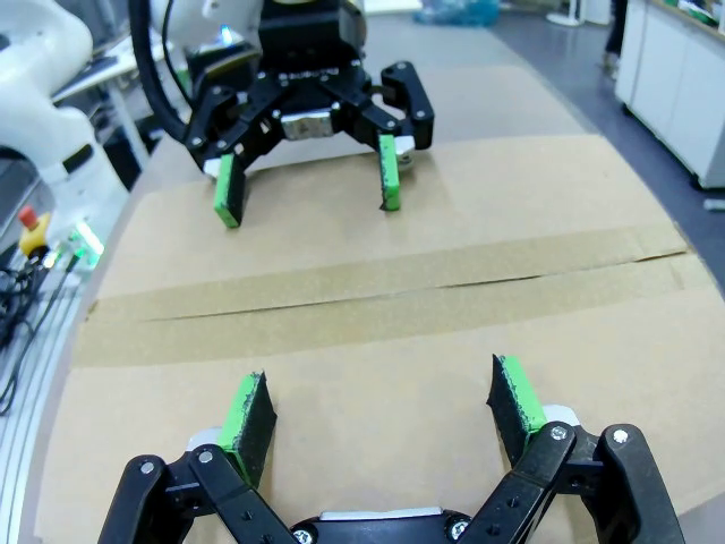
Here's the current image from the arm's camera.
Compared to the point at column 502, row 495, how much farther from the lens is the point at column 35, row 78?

323 mm.

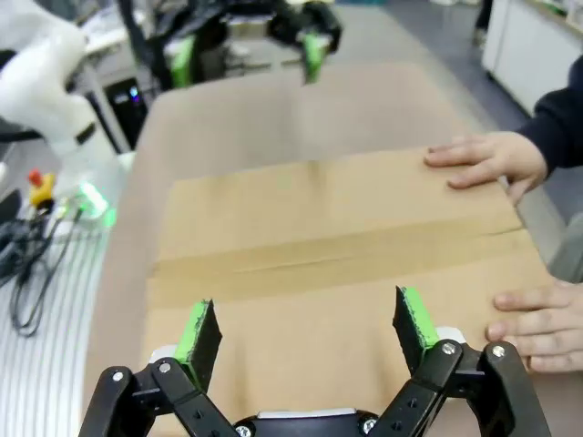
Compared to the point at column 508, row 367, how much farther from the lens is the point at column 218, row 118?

545 mm.

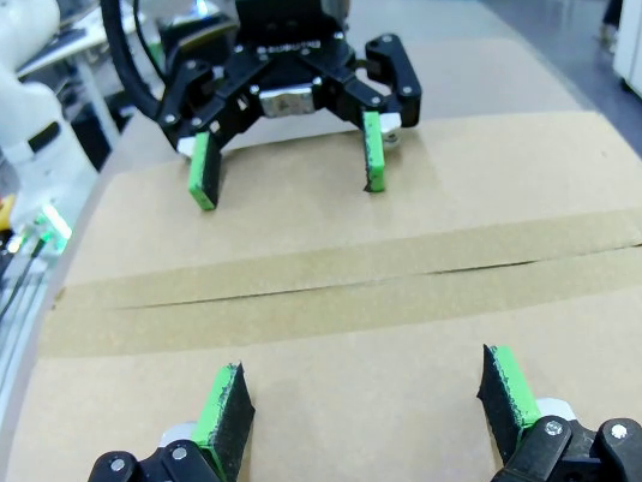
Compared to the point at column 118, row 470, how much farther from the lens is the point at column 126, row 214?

189 mm.

